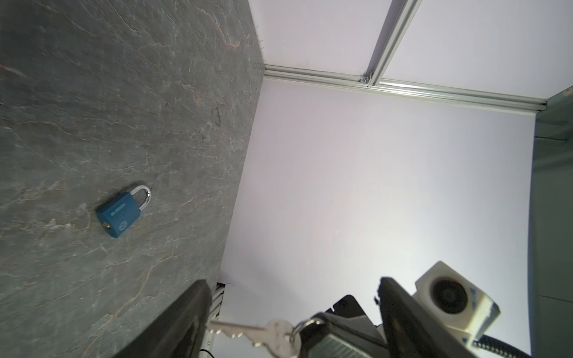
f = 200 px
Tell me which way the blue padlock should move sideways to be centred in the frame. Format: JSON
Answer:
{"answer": "right"}
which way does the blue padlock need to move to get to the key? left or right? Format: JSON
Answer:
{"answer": "right"}
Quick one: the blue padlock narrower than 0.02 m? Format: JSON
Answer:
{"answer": false}
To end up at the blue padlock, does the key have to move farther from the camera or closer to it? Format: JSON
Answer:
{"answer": "farther"}
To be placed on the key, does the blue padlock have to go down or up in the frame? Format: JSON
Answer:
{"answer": "down"}
